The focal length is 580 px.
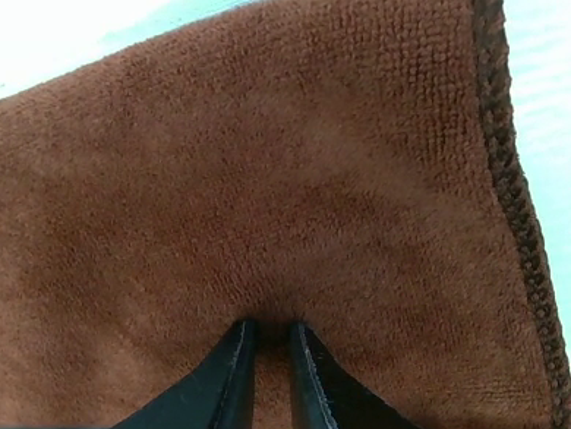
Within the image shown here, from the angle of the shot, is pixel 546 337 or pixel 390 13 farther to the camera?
pixel 546 337

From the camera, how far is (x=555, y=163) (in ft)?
0.412

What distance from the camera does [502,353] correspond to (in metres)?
0.139

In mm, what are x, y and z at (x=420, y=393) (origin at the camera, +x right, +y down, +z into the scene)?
(36, 47, 150)

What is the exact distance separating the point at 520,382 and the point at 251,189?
8.4 cm

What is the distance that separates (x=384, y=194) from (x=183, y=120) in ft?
0.145

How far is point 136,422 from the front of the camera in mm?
81

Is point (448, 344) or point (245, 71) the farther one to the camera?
point (448, 344)

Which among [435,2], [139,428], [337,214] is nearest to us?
[139,428]

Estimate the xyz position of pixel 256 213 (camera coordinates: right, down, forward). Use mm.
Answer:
(-6, 0, 128)

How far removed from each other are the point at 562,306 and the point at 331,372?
70 mm

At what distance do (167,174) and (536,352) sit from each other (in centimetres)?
9.6

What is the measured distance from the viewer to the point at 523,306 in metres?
0.132

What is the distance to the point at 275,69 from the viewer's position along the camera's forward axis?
0.111 meters

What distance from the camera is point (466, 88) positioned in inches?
4.32

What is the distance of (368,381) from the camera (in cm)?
14.9

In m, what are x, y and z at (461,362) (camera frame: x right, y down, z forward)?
(0.045, 0.037, 0.143)

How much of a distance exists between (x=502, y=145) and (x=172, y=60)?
6.6cm

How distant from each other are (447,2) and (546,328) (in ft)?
0.254

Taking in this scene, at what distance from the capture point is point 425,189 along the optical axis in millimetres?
121

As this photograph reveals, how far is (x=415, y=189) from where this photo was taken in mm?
122

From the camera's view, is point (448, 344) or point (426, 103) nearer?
point (426, 103)

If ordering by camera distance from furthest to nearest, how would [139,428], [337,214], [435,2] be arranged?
[337,214] → [435,2] → [139,428]
